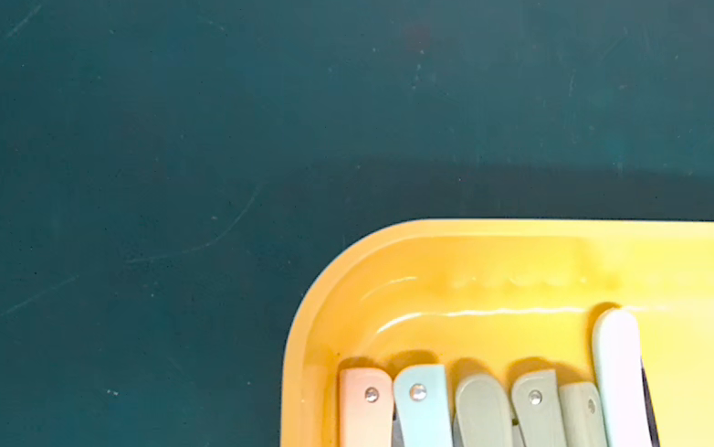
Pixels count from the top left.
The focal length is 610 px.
The point at 624,431 appears at a camera distance of 9.2 in.
From where the picture was taken, the point at 231,24 is about 12.4 in away.
The distance between the lens and the point at 73,5 is 12.5 in.
The 3D distance between the point at 429,103 and the point at 73,5 comes to 5.9 in.
In terms of distance to the camera, between the point at 417,422 and the point at 429,103 the larger belongs to the point at 429,103.
The scene depth at the point at 319,62 is 12.1 in.
